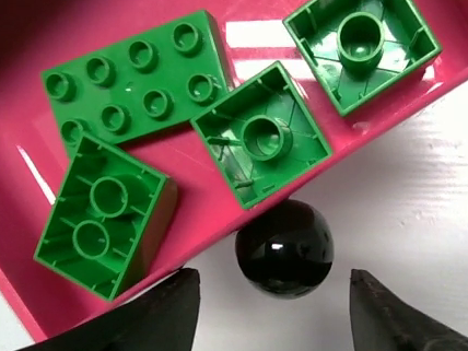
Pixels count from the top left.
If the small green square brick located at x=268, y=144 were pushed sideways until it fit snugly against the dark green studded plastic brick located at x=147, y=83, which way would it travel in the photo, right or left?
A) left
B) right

A)

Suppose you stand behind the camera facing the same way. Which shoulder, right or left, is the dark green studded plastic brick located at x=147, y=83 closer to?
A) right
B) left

B)

